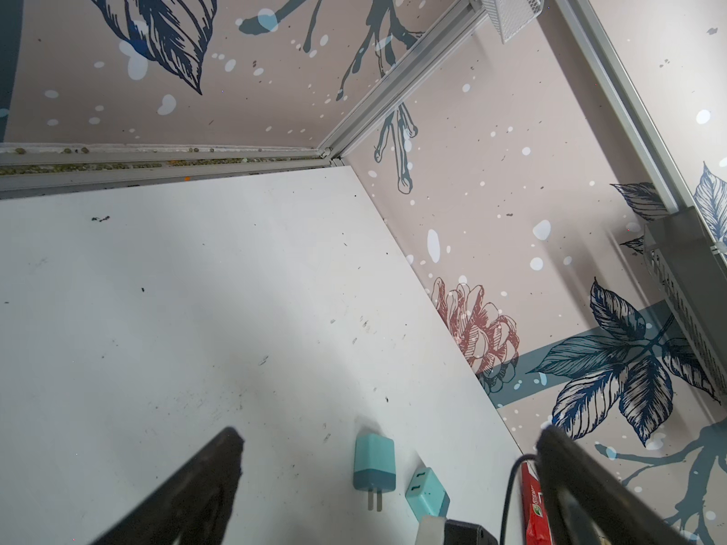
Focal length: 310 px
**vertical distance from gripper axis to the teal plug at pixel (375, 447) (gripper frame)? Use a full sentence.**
In the wrist camera image, the vertical offset of the teal plug at pixel (375, 447) from the gripper's pointing line is 0.217 metres down.

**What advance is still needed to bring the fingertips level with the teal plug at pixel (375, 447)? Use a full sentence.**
The teal plug at pixel (375, 447) lies ahead of the gripper tips, along the gripper axis, by 0.147 metres.

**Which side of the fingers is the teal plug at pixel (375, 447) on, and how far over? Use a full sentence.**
The left-right offset of the teal plug at pixel (375, 447) with respect to the end effector is 0.010 metres left.

